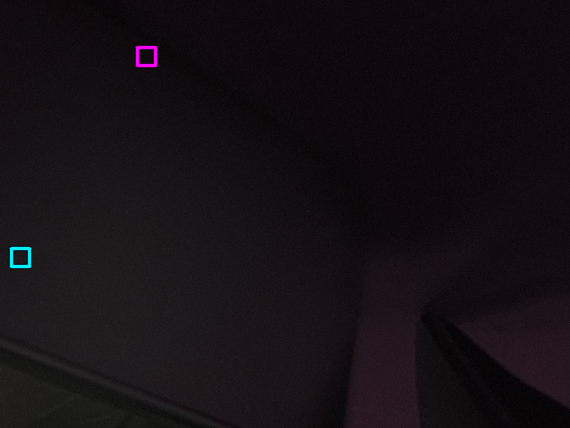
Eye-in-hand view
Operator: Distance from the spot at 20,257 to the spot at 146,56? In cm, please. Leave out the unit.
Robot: 3.0
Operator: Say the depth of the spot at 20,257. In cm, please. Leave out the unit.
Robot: 7.8
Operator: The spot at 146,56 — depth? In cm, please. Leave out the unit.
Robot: 9.4
